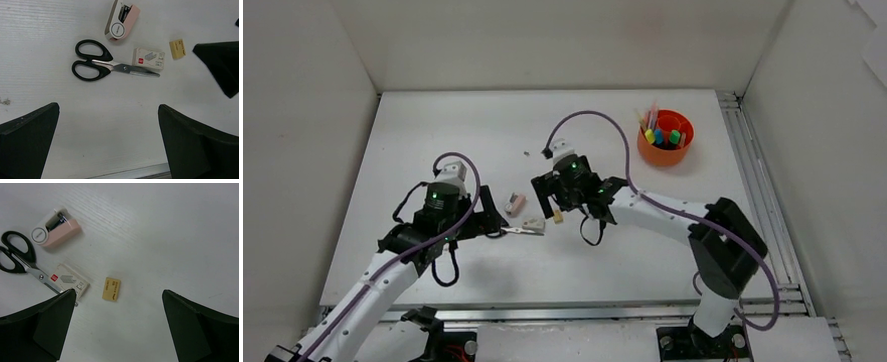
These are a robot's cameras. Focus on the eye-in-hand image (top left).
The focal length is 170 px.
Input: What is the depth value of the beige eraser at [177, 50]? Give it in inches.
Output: 11.8 in
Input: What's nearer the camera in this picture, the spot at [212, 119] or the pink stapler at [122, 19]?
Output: The pink stapler at [122, 19]
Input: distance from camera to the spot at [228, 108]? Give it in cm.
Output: 37.6 cm
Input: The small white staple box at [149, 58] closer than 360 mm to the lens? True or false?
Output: True
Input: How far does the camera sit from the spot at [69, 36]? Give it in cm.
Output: 24.6 cm
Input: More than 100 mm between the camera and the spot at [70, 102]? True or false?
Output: True
